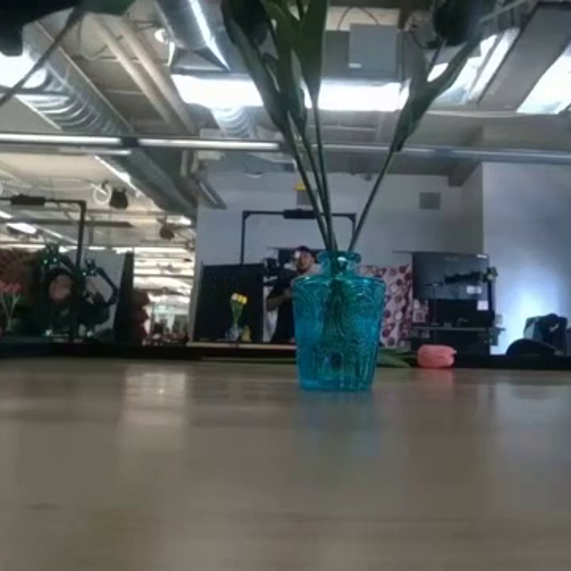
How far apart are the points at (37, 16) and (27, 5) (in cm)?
1.3
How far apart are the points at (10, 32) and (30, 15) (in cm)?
7.9
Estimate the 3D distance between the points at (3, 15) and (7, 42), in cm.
3.1
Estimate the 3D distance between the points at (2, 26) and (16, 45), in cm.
2.6
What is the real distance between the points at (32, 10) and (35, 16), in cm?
1.0
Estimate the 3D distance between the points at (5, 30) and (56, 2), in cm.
9.6
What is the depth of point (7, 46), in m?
0.478
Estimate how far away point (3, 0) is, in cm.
43.0
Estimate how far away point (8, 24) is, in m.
0.488
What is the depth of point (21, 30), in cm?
49.8
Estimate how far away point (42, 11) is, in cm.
44.0
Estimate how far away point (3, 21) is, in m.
0.482
